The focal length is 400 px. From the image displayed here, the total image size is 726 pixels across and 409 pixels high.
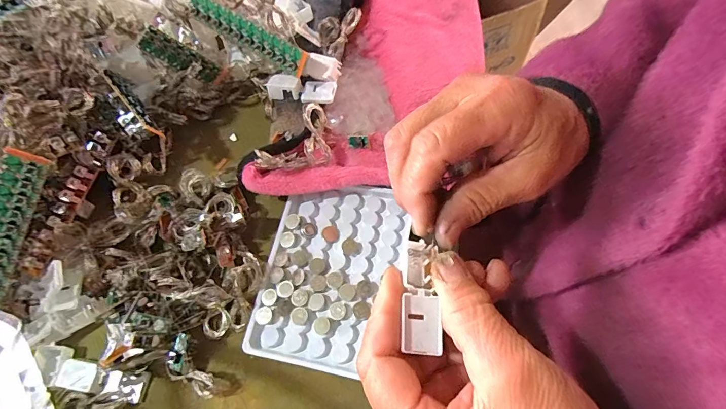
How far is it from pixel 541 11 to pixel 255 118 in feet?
2.899

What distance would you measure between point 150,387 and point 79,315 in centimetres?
6.8

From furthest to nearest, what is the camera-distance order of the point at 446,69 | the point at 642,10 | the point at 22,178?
the point at 446,69
the point at 642,10
the point at 22,178

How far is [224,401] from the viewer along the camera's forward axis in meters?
0.252

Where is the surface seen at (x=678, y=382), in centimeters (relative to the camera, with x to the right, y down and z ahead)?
(12.8, 7.2, 16.2)

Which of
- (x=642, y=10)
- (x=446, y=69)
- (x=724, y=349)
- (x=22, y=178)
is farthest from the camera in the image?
(x=446, y=69)

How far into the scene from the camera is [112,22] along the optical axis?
31.3cm

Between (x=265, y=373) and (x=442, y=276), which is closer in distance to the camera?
(x=442, y=276)

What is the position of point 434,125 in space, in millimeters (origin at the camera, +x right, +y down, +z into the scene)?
(35, -39, 197)

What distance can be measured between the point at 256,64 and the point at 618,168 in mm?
279

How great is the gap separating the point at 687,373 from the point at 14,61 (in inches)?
15.92

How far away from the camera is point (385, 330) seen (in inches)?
7.11

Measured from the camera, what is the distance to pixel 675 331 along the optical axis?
17.1 cm

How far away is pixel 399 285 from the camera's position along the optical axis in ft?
0.634

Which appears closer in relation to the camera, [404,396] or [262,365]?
[404,396]

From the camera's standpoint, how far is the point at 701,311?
6.44 inches

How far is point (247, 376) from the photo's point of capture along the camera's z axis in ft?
0.844

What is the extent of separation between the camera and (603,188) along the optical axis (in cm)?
23.9

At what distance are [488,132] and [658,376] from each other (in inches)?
5.07

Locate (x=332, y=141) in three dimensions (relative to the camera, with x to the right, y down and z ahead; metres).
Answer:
(-0.024, -0.049, 0.314)

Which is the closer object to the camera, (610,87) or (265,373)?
(610,87)

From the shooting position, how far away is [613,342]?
0.199m

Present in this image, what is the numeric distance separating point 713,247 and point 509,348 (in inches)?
3.56
